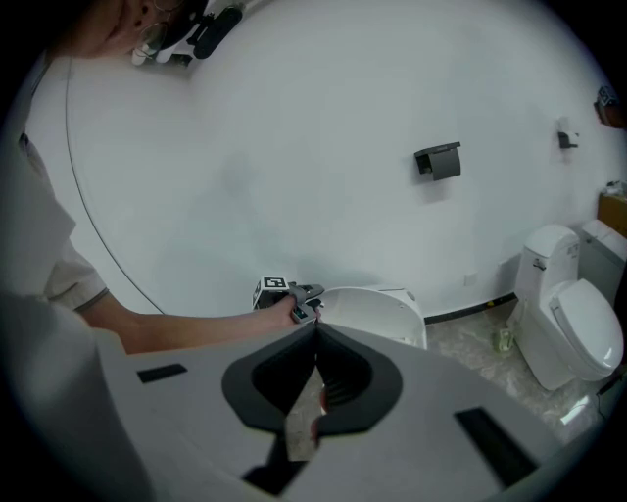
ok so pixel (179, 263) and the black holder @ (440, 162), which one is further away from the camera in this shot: pixel (179, 263)
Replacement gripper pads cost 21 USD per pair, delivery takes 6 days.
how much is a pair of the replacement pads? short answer 21 USD
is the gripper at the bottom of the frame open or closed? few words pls Partly open, tips close together
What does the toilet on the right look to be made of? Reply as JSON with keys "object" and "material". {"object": "toilet", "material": "ceramic"}
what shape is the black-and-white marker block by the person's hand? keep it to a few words Roughly a cube
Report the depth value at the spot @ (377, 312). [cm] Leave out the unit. 58.4
